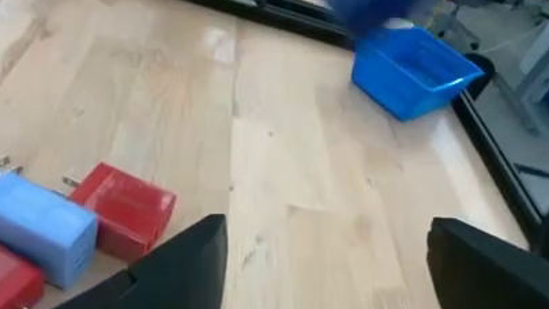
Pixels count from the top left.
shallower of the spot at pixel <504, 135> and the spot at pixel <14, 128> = spot at pixel <14, 128>
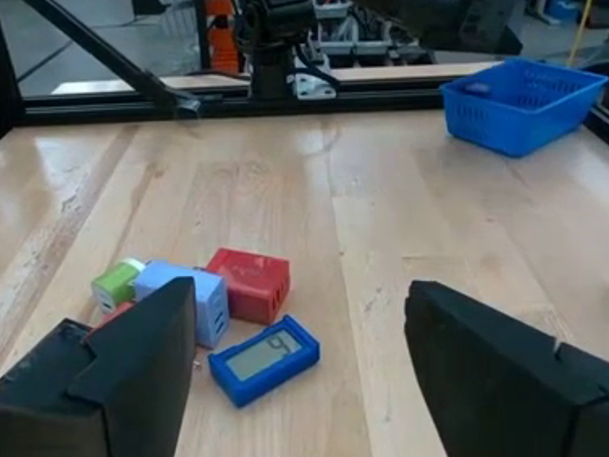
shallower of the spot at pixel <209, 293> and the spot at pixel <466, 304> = spot at pixel <466, 304>
